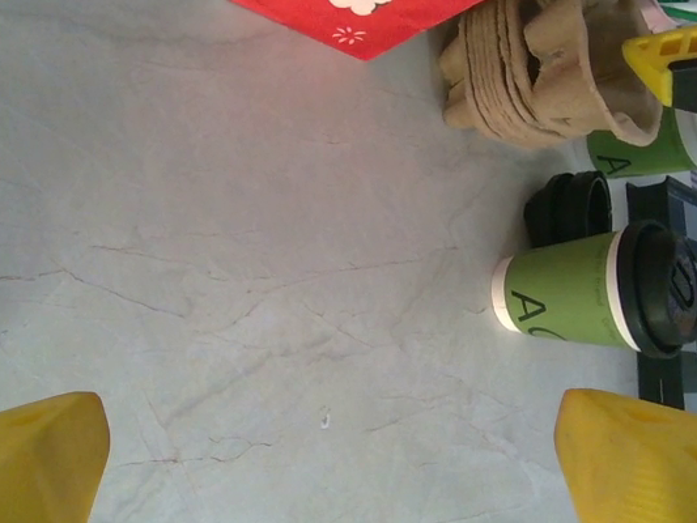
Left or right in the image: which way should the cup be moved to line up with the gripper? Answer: Left.
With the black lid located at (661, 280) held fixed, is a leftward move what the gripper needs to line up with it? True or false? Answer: False.
